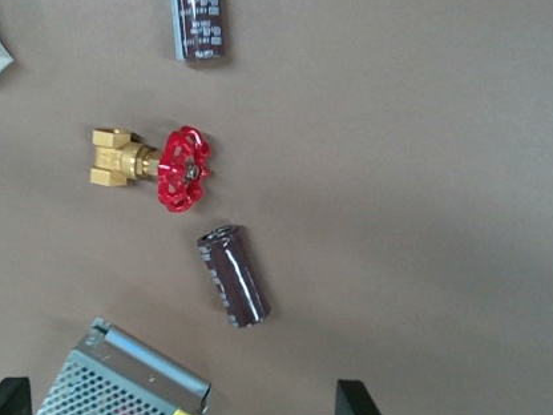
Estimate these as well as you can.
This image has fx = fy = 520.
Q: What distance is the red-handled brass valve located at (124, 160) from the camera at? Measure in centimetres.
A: about 31.8cm
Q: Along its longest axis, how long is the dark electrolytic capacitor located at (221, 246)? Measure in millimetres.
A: about 66mm
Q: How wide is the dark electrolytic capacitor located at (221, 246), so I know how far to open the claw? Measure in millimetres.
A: about 26mm
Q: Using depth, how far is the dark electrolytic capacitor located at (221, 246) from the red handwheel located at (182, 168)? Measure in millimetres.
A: about 58mm
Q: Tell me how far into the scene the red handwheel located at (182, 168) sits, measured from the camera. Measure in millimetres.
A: about 301mm
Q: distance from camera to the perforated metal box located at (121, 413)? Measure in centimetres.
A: about 35.1cm
